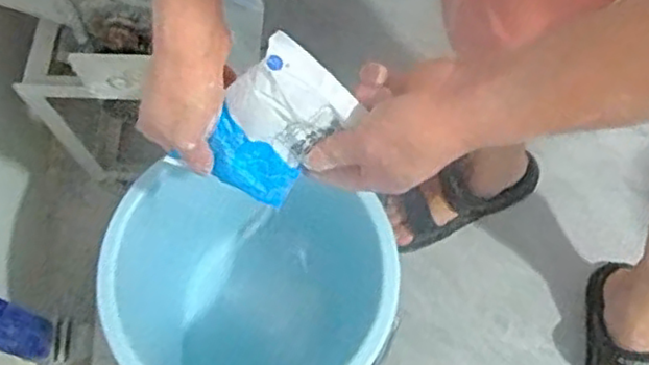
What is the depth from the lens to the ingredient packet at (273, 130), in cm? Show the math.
Edge pixels: (317, 60), (222, 182)
Physical span parallel to the image plane ≈ 12.0 cm
Span in pixels = √((317 - 222)² + (182 - 60)²) = 155 px
Focal length ≈ 720 px
Distance from the camera = focal length × physical span / span in pixels = 720 × 12.0 / 155 = 55.7 cm
